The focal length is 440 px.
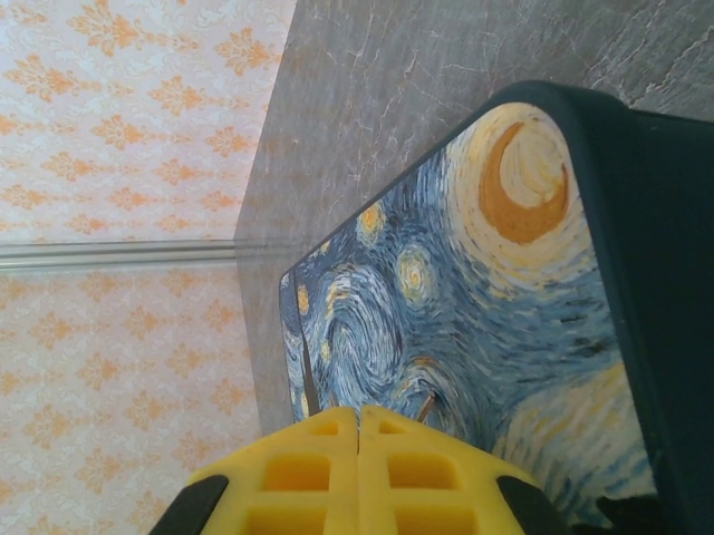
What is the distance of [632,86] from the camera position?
129 millimetres

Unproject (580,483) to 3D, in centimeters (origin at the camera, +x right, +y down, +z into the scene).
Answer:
(3.4, 3.4, 6.7)

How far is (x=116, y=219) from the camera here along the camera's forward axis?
66.8 centimetres

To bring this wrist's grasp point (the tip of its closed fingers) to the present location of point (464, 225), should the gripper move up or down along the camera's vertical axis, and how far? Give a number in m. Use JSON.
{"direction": "up", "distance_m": 0.043}

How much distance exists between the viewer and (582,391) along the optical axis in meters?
0.066

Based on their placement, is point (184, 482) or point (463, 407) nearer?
point (463, 407)

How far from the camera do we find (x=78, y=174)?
55.9 cm

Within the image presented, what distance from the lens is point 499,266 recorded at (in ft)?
0.264

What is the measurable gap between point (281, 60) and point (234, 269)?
45.2 cm

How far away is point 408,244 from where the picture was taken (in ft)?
0.352

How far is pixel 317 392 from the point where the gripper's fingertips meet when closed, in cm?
8.0

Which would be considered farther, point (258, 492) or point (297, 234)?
point (297, 234)

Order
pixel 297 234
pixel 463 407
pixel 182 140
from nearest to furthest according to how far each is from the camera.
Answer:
pixel 463 407
pixel 297 234
pixel 182 140

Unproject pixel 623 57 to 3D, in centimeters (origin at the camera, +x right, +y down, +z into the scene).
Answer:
(7.9, -6.3, 13.1)

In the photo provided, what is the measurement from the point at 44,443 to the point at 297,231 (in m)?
0.504

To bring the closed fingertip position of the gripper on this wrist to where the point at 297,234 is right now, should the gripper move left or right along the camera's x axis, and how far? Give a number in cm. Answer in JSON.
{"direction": "left", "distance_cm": 6.4}

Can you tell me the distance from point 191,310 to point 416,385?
2.352 feet

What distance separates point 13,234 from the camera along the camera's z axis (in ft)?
2.117

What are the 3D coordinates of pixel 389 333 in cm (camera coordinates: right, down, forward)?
(0.8, 1.9, 11.9)

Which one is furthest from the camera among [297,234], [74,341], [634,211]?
[74,341]

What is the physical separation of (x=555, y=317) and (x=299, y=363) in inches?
5.30

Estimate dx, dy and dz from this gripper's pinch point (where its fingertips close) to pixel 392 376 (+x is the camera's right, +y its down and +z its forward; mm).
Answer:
(8, -5, 25)

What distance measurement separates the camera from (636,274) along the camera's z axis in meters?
0.060

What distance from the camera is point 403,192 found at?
0.108 metres

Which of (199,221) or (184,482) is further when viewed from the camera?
(199,221)

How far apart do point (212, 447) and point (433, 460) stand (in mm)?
700

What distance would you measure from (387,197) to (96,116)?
496mm
